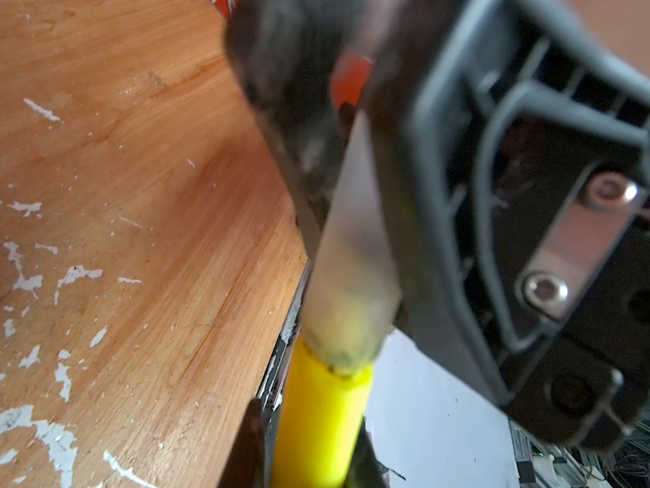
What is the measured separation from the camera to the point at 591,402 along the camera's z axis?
7.9 cm

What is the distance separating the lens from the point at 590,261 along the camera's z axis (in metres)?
0.075

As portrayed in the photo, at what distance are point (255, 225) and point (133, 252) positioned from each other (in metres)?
0.150

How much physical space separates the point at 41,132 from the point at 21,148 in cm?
2.2

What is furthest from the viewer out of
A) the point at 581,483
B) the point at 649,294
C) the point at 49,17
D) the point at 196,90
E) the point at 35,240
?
the point at 581,483

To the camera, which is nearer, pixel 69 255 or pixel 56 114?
pixel 69 255

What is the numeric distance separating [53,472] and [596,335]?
10.78 inches

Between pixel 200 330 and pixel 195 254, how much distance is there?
6.8cm

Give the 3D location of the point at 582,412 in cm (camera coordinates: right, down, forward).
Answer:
(5.1, 3.1, 7.9)

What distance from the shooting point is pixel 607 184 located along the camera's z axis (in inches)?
2.89

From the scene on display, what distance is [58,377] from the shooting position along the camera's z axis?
0.729 ft

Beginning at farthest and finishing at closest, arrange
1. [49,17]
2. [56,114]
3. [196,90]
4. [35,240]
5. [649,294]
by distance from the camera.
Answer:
[196,90], [49,17], [56,114], [35,240], [649,294]

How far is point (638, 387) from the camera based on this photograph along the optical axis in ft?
0.250

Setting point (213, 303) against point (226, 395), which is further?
point (213, 303)

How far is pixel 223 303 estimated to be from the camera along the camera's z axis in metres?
0.339

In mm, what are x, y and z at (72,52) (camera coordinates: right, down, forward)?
(-252, -178, 315)

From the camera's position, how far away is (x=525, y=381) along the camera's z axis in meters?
0.081

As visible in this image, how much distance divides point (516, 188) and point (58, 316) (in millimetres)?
281

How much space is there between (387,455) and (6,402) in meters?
0.366

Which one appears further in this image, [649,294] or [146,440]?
[146,440]

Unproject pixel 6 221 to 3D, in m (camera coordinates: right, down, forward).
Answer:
(-0.226, -0.014, 0.228)

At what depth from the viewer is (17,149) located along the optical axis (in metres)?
0.250

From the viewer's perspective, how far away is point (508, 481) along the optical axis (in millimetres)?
608
